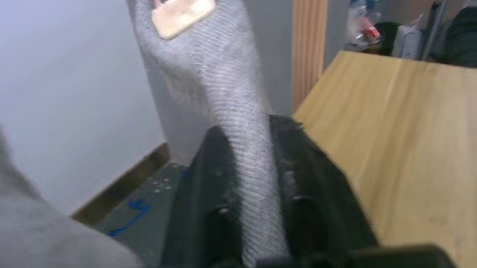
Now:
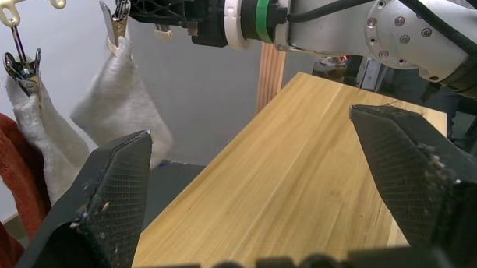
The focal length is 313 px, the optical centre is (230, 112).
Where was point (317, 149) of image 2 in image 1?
[392, 151]
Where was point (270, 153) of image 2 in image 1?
hidden
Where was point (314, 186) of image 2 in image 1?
[403, 209]
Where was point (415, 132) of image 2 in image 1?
on the gripper
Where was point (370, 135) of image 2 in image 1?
on the gripper
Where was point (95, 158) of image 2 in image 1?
on the gripper
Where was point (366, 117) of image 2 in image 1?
on the gripper
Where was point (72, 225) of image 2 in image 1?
on the gripper
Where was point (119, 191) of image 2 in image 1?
on the gripper
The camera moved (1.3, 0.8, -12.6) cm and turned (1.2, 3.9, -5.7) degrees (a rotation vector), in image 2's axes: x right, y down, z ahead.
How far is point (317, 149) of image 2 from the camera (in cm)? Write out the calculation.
In image 1: (392, 151)
Lens distortion: small
With the camera's turn undone = (392, 151) rotated by (-1.2, -3.9, 5.7) degrees = (362, 171)
Parallax in x = 362 − 317 = 45 px
Pixels from centre = 362 − 230 = 132 px
Depth = (focal length × move right − pixels from centre × move ahead) / parallax = (313 × 1.3 − 132 × (-12.6)) / 45 = (406.9 − (-1663.2)) / 45 = 2070.1 / 45 = 46.0 cm
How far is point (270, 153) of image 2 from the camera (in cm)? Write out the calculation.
In image 1: hidden, so can't triangulate
Estimated depth ≈ 45.1 cm
